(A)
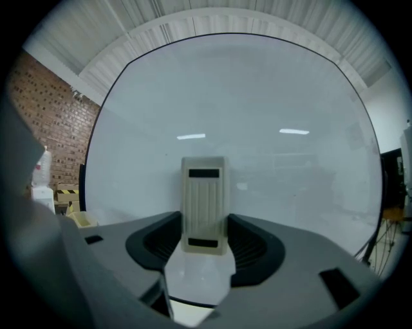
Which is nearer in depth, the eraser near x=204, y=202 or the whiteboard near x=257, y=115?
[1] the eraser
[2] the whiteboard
1
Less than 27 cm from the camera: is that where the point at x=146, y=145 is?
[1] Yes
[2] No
1
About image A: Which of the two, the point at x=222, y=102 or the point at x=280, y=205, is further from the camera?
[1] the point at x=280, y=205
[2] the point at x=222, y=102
2
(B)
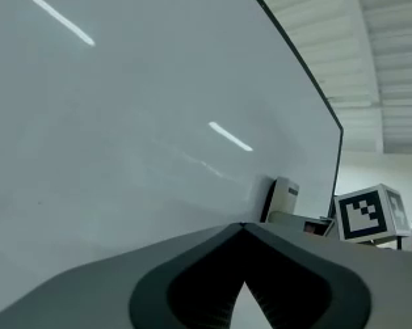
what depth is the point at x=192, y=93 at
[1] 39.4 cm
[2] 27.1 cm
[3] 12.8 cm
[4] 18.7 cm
2
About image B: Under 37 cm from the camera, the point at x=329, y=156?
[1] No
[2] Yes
1
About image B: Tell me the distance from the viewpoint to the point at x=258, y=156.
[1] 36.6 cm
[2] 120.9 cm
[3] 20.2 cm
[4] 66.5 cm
1
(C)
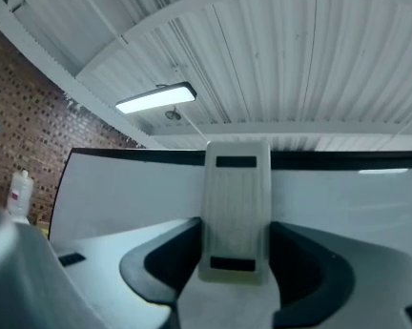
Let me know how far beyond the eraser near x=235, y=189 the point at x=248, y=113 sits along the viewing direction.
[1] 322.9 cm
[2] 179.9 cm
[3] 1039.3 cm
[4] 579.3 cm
2
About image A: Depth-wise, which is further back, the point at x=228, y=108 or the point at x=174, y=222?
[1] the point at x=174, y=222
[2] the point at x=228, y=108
2
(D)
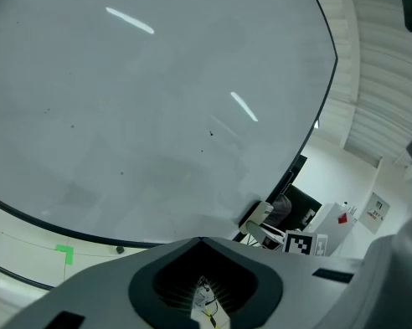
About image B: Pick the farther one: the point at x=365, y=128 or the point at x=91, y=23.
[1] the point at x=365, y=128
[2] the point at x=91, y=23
1
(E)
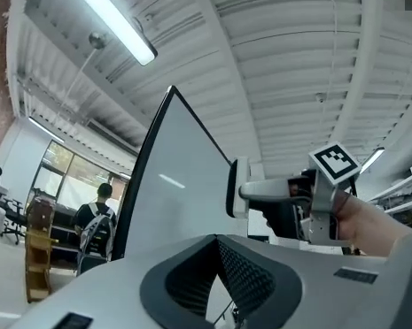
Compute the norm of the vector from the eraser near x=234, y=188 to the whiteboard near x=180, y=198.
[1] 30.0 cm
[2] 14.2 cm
1
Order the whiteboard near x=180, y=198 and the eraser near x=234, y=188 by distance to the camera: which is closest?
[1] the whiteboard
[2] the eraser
2
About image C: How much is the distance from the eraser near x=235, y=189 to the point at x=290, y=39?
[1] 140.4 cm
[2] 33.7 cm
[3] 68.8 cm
1
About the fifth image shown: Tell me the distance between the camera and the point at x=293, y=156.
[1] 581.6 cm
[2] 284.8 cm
2
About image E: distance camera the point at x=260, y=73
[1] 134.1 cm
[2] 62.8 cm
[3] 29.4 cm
1
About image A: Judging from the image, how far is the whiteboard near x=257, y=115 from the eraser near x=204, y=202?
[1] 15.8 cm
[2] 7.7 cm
1
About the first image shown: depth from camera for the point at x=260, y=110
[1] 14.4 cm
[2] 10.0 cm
1
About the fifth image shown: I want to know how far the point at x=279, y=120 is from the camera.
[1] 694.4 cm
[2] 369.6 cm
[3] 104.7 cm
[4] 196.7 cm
4
